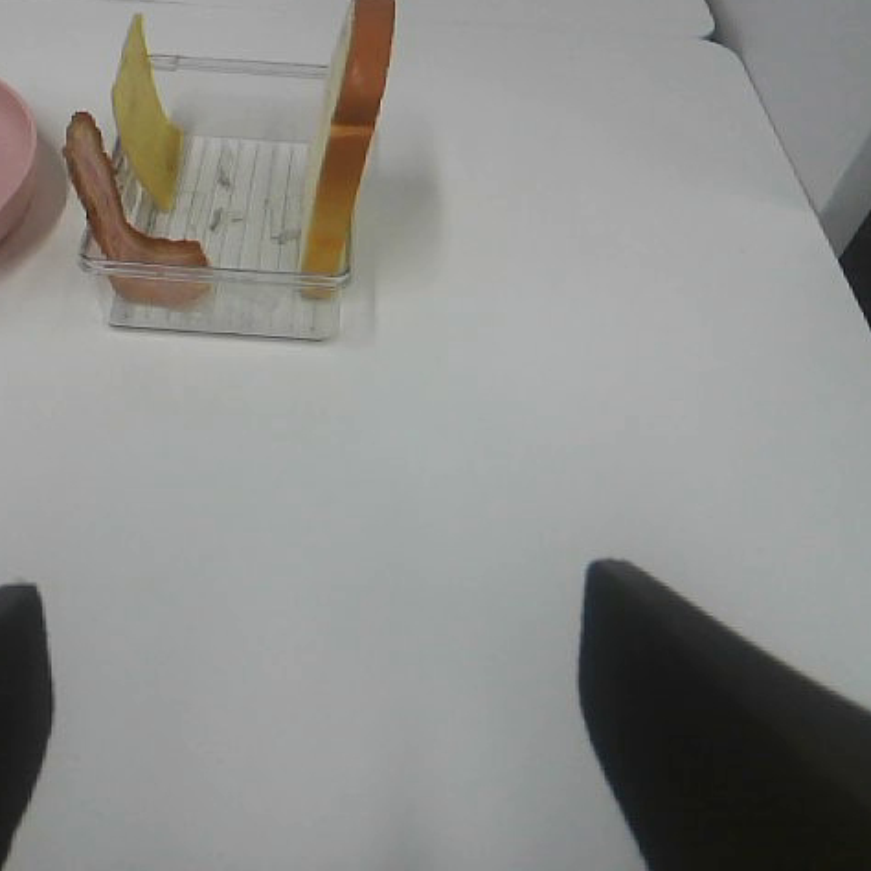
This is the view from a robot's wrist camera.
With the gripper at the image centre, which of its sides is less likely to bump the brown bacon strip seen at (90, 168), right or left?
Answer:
right
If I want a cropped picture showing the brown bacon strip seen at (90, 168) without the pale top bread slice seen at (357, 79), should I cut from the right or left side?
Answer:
right
